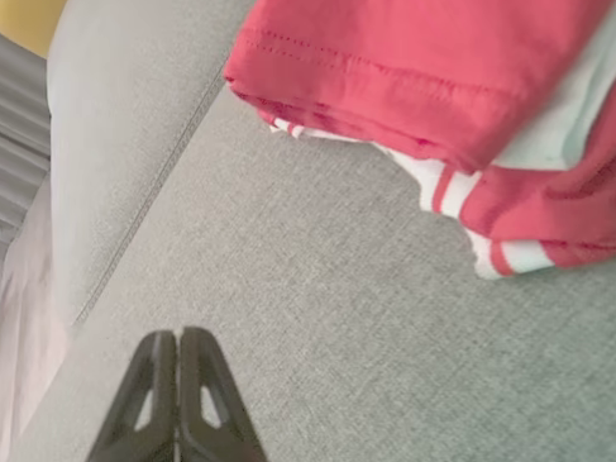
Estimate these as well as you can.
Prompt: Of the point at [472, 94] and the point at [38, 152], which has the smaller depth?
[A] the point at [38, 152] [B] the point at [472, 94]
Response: B

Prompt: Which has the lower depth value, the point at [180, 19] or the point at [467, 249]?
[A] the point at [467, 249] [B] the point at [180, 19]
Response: A

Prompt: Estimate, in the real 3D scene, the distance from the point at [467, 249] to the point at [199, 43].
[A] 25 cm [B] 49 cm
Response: B

